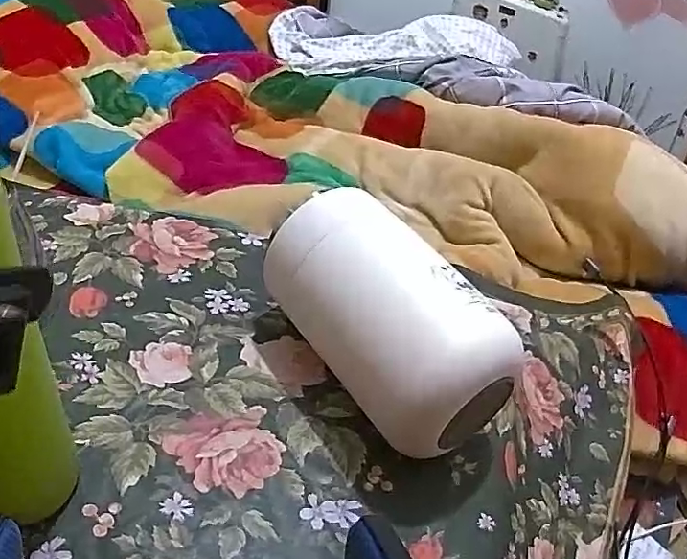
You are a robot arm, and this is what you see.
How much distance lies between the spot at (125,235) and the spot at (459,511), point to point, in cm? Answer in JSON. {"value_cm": 28.5}
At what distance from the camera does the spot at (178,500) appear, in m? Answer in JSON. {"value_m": 0.258}
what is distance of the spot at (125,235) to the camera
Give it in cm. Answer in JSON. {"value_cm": 39.9}
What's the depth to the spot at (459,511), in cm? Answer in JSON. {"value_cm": 28.4}
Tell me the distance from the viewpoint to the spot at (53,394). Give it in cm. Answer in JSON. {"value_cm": 21.6}
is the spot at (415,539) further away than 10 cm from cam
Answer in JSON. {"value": true}
